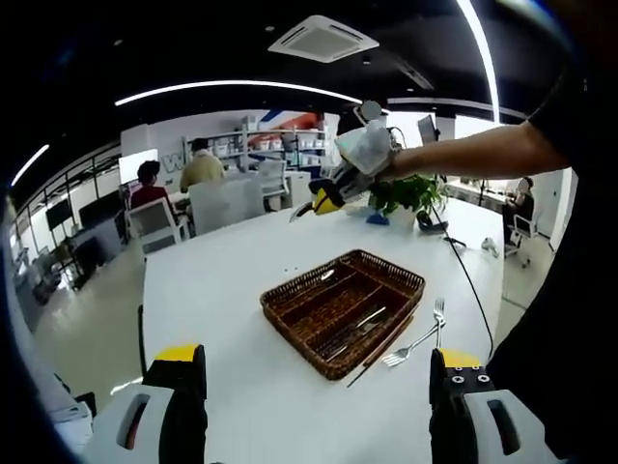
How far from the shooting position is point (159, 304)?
450 mm

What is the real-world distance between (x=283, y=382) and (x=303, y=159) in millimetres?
5679

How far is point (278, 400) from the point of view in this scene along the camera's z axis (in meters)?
0.27

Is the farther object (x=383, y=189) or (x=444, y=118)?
(x=444, y=118)

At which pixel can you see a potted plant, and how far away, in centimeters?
(406, 194), 78.9 centimeters

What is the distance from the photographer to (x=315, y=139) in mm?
5356

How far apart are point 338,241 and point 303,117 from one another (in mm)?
5822

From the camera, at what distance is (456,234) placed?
2.841 ft

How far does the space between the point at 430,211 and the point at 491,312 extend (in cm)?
53.5

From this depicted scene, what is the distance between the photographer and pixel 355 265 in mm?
636

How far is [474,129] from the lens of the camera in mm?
3321

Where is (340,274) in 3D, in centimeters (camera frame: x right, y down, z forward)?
(5.7, 6.6, 58.4)

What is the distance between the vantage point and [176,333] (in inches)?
14.68

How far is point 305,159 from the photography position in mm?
5269

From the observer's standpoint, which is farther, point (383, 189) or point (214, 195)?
point (214, 195)

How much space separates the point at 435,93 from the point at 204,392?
5536 millimetres

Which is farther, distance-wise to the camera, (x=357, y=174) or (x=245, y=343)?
(x=245, y=343)

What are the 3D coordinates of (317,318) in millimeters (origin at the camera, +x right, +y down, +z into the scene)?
(-8, 152, 443)

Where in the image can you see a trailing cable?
[472, 286]

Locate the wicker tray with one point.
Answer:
(344, 311)
